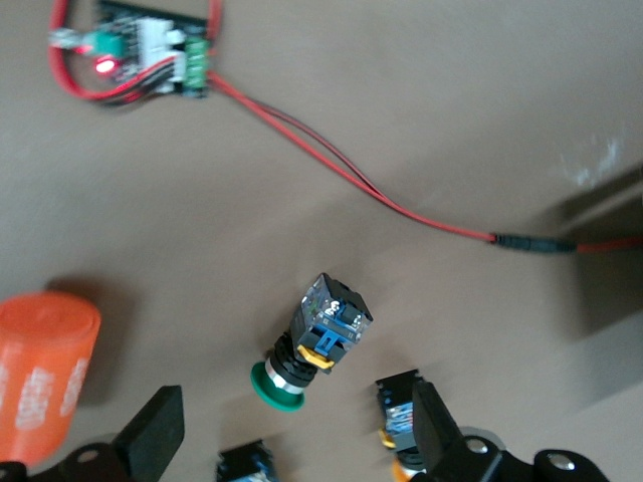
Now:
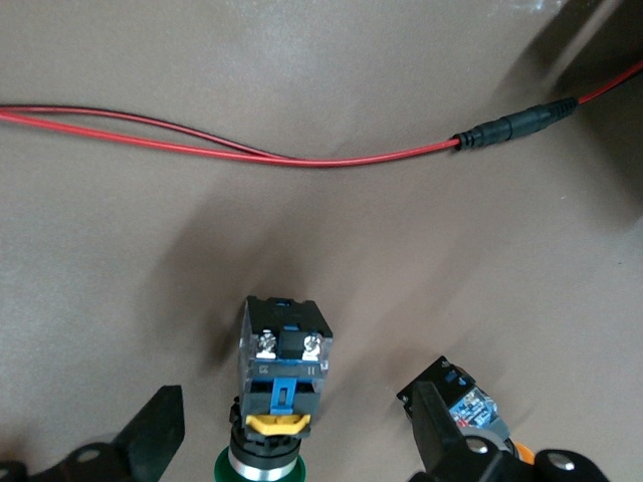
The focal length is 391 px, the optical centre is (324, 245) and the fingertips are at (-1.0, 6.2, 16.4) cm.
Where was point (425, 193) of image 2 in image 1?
[459, 260]
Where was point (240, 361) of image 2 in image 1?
[301, 311]
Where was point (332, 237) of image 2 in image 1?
[391, 260]
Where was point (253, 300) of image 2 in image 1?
[327, 277]
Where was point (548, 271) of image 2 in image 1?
[509, 345]
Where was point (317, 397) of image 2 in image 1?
[344, 353]
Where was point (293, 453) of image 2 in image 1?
[308, 382]
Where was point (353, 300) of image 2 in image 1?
[381, 305]
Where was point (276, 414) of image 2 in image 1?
[317, 352]
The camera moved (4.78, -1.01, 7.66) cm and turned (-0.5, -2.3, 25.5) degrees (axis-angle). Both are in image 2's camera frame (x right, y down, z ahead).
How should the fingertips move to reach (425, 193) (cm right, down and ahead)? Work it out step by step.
Same point in image 1: (459, 260)
Lens distortion: small
Corrected for the turn = (459, 260) rotated by (0.5, 2.3, -25.5) degrees = (469, 193)
Disparity in x = 469 - 425 = 44 px
Pixels from centre = 469 - 324 = 145 px
Depth = (focal length × move right - pixels from centre × move ahead) / disparity = (391 × 4.78 - 145 × 7.66) / 44 = (1868.98 - 1110.7) / 44 = 758.28 / 44 = 17.2 cm
Right of the camera = (x - centre x) × depth / focal length = (425 - 324) × 17.2 / 391 = 4.4 cm
Down from the camera = (y - centre y) × depth / focal length = (193 - 245) × 17.2 / 391 = -2.3 cm
Offset = (right, down, depth) - fingertips = (4.4, -2.3, 17.2) - (-1.0, 6.2, 16.4) = (5.4, -8.5, 0.8) cm
Between the fingers? no
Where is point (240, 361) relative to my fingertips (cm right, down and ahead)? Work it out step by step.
Same point in image 1: (301, 311)
Lens distortion: small
Corrected for the turn = (301, 311) rotated by (0.5, 2.3, -25.5) degrees = (346, 308)
Disparity in x = 346 - 240 = 106 px
Pixels from centre = 346 - 324 = 22 px
Depth = (focal length × move right - pixels from centre × move ahead) / disparity = (391 × 4.78 - 22 × 7.66) / 106 = (1868.98 - 168.52) / 106 = 1700.46 / 106 = 16.0 cm
Right of the camera = (x - centre x) × depth / focal length = (240 - 324) × 16.0 / 391 = -3.4 cm
Down from the camera = (y - centre y) × depth / focal length = (361 - 245) × 16.0 / 391 = 4.7 cm
Offset = (right, down, depth) - fingertips = (-3.4, 4.7, 16.0) - (-1.0, 6.2, 16.4) = (-2.4, -1.5, -0.4) cm
Between the fingers? maybe
